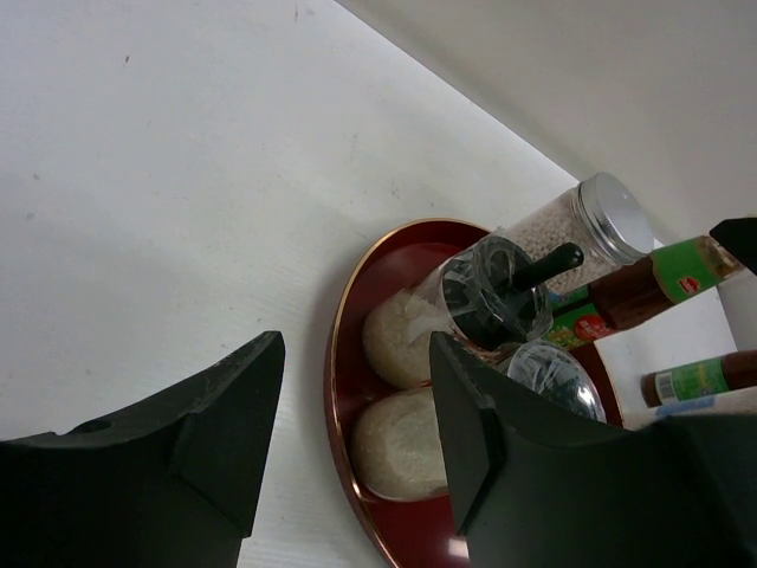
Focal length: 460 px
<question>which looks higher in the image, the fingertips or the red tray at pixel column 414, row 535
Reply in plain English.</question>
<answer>In the image, the fingertips appear higher than the red tray at pixel column 414, row 535.</answer>
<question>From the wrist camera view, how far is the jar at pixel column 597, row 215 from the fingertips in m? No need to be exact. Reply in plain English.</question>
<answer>That's about 0.18 metres.</answer>
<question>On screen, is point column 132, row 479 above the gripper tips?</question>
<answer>No.</answer>
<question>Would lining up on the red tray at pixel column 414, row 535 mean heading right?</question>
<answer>yes</answer>
